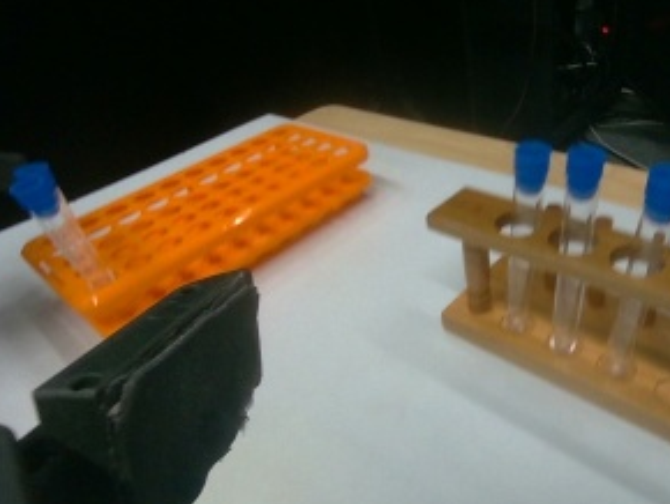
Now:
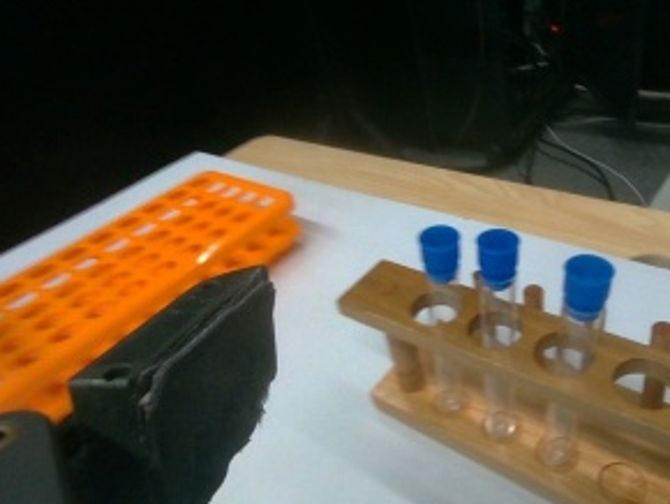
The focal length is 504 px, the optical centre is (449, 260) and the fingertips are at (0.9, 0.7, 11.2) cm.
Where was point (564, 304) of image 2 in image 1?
[643, 209]
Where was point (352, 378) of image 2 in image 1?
[421, 306]
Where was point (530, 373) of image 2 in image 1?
[605, 273]
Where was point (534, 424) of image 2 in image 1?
[595, 344]
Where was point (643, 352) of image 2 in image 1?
out of view
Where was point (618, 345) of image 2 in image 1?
out of view
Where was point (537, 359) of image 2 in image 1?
[611, 265]
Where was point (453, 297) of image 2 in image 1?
[537, 210]
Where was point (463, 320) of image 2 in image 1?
[543, 233]
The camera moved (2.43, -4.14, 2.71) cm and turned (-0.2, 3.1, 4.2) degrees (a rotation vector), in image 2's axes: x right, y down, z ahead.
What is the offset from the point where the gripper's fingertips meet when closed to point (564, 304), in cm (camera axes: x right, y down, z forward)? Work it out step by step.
Same point in image 1: (643, 209)
Lens distortion: small
With the camera's turn undone = (643, 209) rotated by (0.2, -3.1, -4.2) degrees = (608, 195)
Parallax in y = 195 - 304 = -109 px
Pixels from centre = 195 - 260 = -65 px
Depth = (focal length · move down - pixels from centre · move ahead) / parallax = (504 · (-4.14) - (-65) · 2.71) / (-109) = (-2086.56 - (-176.15)) / (-109) = -1910.41 / (-109) = 17.5 cm
Right of the camera = (x - centre x) · depth / focal length = (564 - 449) · 17.5 / 504 = 4.0 cm
Down from the camera = (y - centre y) · depth / focal length = (304 - 260) · 17.5 / 504 = 1.5 cm
Offset = (right, down, depth) - fingertips = (4.0, 1.5, 17.5) - (0.9, 0.7, 11.2) = (3.1, 0.8, 6.3) cm
Between the fingers? no
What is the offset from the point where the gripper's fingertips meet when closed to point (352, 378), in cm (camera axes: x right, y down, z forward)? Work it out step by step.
Same point in image 1: (421, 306)
Lens distortion: small
With the camera's turn undone = (421, 306) rotated by (0.2, -3.1, -4.2) degrees = (397, 307)
Parallax in y = 307 - 378 = -71 px
Pixels from centre = 307 - 260 = 47 px
Depth = (focal length · move down - pixels from centre · move ahead) / parallax = (504 · (-4.14) - 47 · 2.71) / (-71) = (-2086.56 - 127.37) / (-71) = -2213.93 / (-71) = 31.2 cm
Right of the camera = (x - centre x) · depth / focal length = (352 - 449) · 31.2 / 504 = -6.0 cm
Down from the camera = (y - centre y) · depth / focal length = (378 - 260) · 31.2 / 504 = 7.3 cm
Offset = (right, down, depth) - fingertips = (-6.0, 7.3, 31.2) - (0.9, 0.7, 11.2) = (-6.9, 6.6, 20.0) cm
Between the fingers? no
